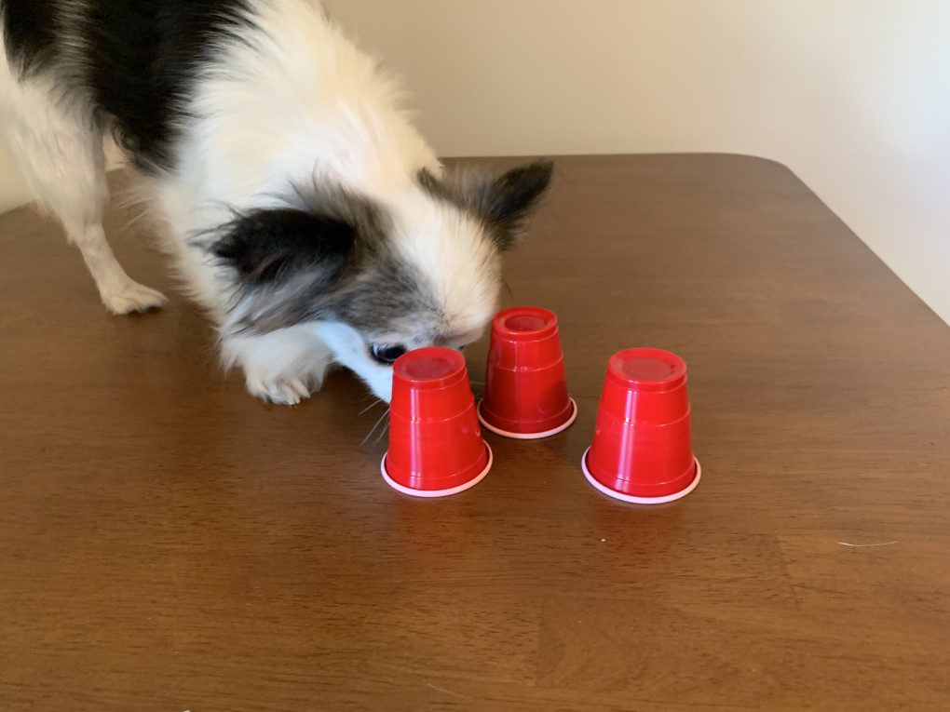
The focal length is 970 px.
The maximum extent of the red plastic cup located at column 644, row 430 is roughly 6.2 centimetres.
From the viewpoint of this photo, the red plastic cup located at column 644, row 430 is 38.4 centimetres away.
